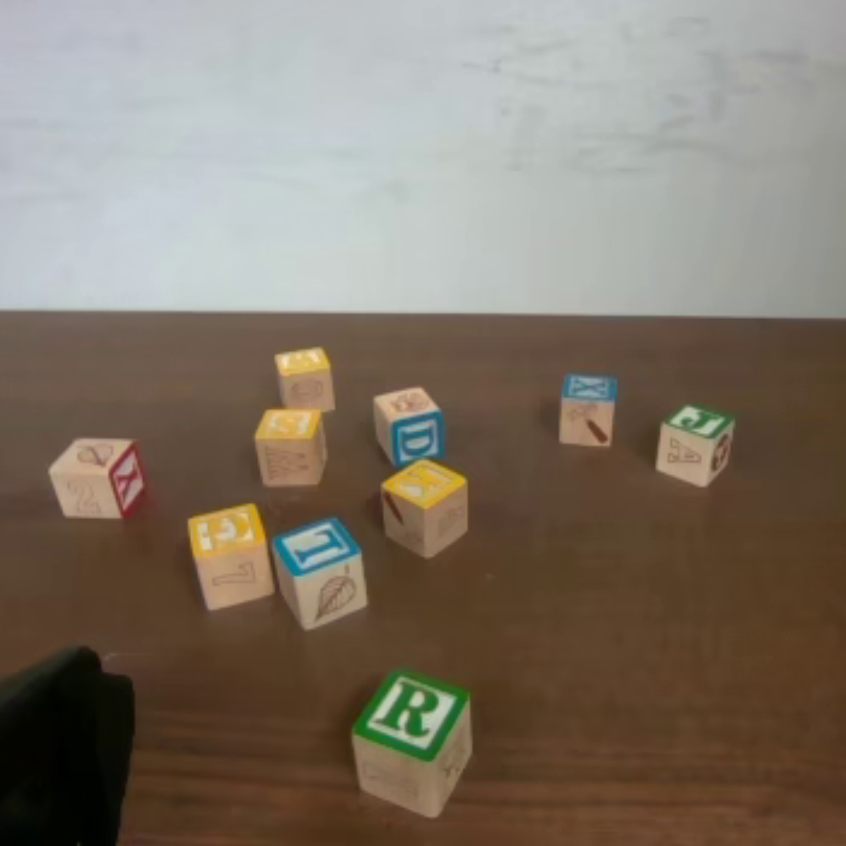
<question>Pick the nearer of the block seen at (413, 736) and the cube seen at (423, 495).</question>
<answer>The block sits closer.</answer>
